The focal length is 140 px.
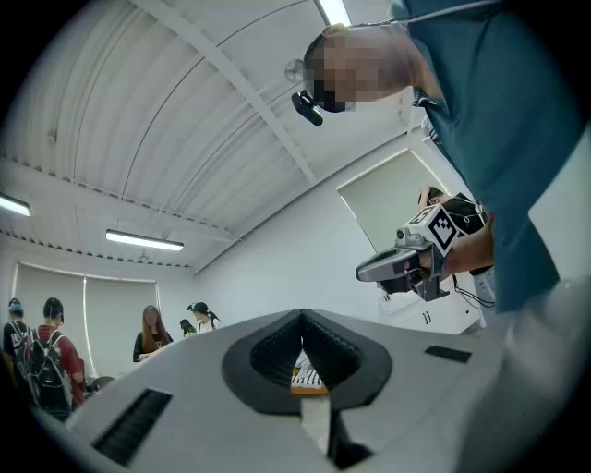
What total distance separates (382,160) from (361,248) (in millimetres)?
1458

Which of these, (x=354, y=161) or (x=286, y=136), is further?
(x=354, y=161)

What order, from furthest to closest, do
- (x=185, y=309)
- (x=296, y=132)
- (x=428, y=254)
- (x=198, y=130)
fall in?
(x=185, y=309) > (x=296, y=132) > (x=198, y=130) > (x=428, y=254)

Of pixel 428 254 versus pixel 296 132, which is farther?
pixel 296 132

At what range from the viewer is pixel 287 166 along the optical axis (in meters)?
1.83

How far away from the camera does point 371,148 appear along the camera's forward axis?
5.705 ft

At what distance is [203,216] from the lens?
77.80 inches

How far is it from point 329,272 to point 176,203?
7.670 ft

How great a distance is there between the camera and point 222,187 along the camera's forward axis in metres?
1.67

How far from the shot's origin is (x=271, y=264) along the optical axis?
232.1 centimetres

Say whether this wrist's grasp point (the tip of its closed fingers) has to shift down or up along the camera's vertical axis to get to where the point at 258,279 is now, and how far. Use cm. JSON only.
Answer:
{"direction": "down", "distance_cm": 65.9}

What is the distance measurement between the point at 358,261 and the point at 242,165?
6.329 feet

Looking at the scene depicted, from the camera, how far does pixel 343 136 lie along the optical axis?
162.8 centimetres

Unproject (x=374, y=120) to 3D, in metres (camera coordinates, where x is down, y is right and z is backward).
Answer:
(-1.701, 1.074, -1.474)

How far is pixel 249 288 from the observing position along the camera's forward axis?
2439 mm

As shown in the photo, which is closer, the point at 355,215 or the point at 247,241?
the point at 355,215

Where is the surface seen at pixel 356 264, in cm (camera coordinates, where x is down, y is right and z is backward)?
(33.0, 76.7, -175.1)

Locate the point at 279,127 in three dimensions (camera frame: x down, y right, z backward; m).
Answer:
(-1.129, -0.196, -1.161)

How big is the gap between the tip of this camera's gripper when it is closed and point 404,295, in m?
1.66

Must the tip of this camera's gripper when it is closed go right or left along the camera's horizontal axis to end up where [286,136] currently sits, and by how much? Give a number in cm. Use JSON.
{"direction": "left", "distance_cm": 13.8}

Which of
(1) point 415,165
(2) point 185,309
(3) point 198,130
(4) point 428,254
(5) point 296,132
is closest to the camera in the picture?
(4) point 428,254

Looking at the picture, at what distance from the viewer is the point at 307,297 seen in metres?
1.95

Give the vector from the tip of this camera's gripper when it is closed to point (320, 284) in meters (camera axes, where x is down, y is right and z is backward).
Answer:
(0.576, 0.303, -1.799)

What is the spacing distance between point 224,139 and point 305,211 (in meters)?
1.50

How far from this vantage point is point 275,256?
2315 mm

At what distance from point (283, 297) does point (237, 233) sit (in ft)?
4.83

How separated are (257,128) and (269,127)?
130mm
